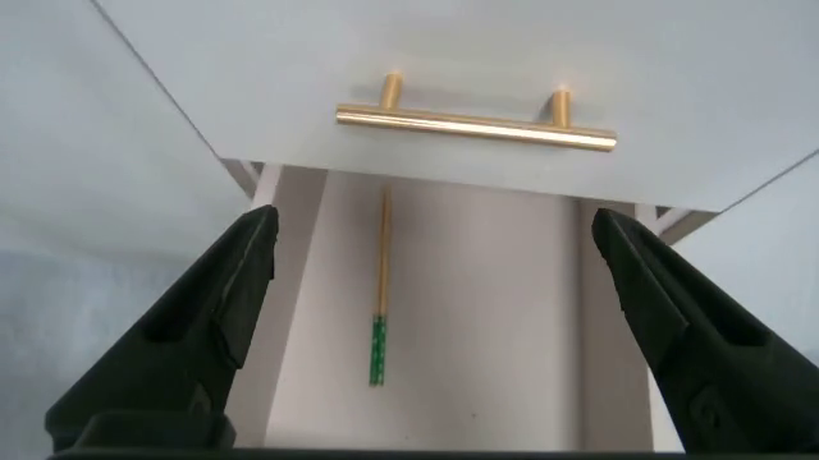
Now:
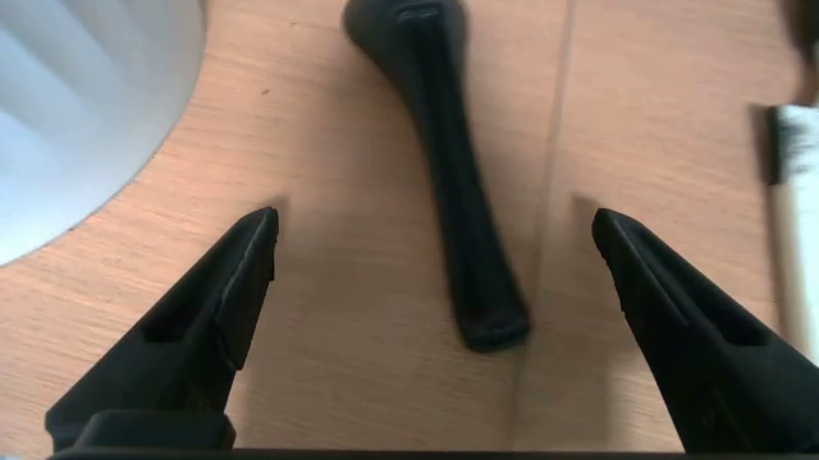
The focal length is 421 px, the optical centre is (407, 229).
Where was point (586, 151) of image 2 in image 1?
out of view
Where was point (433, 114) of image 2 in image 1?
out of view
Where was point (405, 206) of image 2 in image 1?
out of view
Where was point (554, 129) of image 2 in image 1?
out of view
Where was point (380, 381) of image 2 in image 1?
out of view
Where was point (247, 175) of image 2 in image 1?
out of view
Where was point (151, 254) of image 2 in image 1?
out of view
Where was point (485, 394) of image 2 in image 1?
out of view
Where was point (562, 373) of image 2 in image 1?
out of view
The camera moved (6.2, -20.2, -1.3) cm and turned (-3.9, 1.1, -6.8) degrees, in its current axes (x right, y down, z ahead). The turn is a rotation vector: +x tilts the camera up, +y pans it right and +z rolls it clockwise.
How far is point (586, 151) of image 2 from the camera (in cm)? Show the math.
In image 1: out of view, so can't triangulate
Estimated depth ≈ 16.3 cm
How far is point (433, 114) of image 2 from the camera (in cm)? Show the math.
In image 1: out of view, so can't triangulate
Estimated depth ≈ 15.2 cm
